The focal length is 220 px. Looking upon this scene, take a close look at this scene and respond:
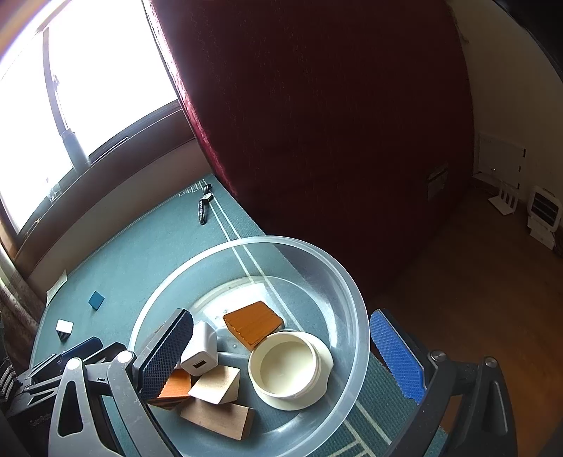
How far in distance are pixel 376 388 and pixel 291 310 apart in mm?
103

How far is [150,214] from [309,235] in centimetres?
45.5

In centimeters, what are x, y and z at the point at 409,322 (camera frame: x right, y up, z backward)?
(52.4, -31.4, -75.5)

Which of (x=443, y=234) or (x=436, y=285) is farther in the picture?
(x=443, y=234)

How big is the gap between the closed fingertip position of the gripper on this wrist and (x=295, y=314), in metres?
0.07

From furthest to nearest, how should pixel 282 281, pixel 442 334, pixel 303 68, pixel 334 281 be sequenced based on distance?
pixel 442 334 > pixel 303 68 > pixel 282 281 > pixel 334 281

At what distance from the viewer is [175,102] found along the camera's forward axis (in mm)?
578

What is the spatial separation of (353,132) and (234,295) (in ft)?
1.68

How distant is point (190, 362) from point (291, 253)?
142mm

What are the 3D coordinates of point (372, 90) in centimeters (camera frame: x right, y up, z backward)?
(25.4, 44.9, -46.1)

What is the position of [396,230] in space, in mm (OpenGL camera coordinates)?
(445, 66, -773)

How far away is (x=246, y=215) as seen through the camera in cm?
34.5

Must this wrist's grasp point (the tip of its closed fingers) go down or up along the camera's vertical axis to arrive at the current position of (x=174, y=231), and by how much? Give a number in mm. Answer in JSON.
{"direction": "up", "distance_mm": 69}

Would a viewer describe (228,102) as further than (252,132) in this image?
No

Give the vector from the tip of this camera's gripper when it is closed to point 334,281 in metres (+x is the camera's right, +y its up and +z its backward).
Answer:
(0.039, 0.009, -0.039)

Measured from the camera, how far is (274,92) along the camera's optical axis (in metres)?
0.38

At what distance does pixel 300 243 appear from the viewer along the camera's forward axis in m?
0.21

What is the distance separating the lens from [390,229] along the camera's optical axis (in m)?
0.75

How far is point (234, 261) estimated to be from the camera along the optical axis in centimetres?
25.4

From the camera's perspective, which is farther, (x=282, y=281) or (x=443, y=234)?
(x=443, y=234)

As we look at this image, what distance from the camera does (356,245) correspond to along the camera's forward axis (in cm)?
69.6

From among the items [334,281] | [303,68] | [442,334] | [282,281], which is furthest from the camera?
[442,334]

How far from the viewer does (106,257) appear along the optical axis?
1.419ft

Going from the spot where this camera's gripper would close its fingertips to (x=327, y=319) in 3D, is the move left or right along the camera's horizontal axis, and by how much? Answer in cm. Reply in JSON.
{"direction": "right", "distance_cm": 3.7}

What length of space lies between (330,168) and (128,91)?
2.521ft

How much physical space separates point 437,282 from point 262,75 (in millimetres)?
1048

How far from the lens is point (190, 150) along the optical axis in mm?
585
